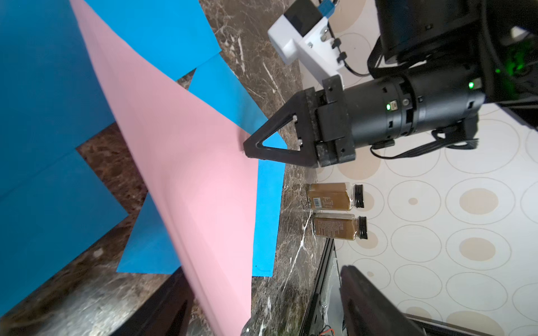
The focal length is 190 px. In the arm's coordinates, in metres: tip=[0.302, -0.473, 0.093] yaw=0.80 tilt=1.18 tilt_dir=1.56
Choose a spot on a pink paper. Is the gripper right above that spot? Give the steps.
Pink paper: pixel (199, 173)
Spot straight below the gripper: (171, 257)
Gap right in the image ≈ 0.015 m
Gap up in the image ≈ 0.059 m
Image right, in the arm's axes = (cos(yaw), sin(yaw)) = (cos(0.80), sin(0.80)) = (0.697, 0.717)
Image up, in the arm's axes = (-sin(yaw), cos(yaw)) = (-0.717, 0.697)
Move = gap right * image right + gap up * image up = 0.015 * (0.697, 0.717) + 0.059 * (-0.717, 0.697) = (-0.032, 0.052) m
Goal = tip + move = (0.302, -0.473) + (-0.032, 0.052) = (0.270, -0.421) m
Length of the move = sqrt((-0.032)^2 + 0.052^2) = 0.061 m
Lined up (within 0.02 m)? 0.061 >= 0.02, so no
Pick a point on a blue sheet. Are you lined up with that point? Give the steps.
Blue sheet: pixel (55, 111)
Spot straight below the gripper: (171, 257)
Gap right in the image ≈ -0.070 m
Gap up in the image ≈ 0.073 m
Image right, in the arm's axes = (cos(yaw), sin(yaw)) = (cos(0.80), sin(0.80)) = (0.697, 0.717)
Image up, in the arm's axes = (-sin(yaw), cos(yaw)) = (-0.717, 0.697)
Move = gap right * image right + gap up * image up = -0.070 * (0.697, 0.717) + 0.073 * (-0.717, 0.697) = (-0.101, 0.001) m
Goal = tip + move = (0.302, -0.473) + (-0.101, 0.001) = (0.201, -0.472) m
Length of the move = sqrt((-0.101)^2 + 0.001^2) = 0.101 m
Lined up (within 0.02 m)? 0.101 >= 0.02, so no
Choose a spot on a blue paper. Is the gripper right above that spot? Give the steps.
Blue paper: pixel (58, 212)
Spot straight below the gripper: (171, 257)
Gap right in the image ≈ -0.061 m
Gap up in the image ≈ 0.028 m
Image right, in the arm's axes = (cos(yaw), sin(yaw)) = (cos(0.80), sin(0.80)) = (0.697, 0.717)
Image up, in the arm's axes = (-sin(yaw), cos(yaw)) = (-0.717, 0.697)
Move = gap right * image right + gap up * image up = -0.061 * (0.697, 0.717) + 0.028 * (-0.717, 0.697) = (-0.063, -0.024) m
Goal = tip + move = (0.302, -0.473) + (-0.063, -0.024) = (0.239, -0.497) m
Length of the move = sqrt((-0.063)^2 + (-0.024)^2) = 0.067 m
Lined up (within 0.02 m)? 0.067 >= 0.02, so no
